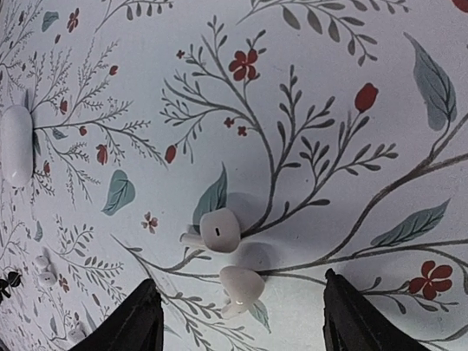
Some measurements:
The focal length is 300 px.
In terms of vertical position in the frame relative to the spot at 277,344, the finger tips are further up.
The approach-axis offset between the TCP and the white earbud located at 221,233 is 1.8 cm.
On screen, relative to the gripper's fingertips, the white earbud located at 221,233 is higher.
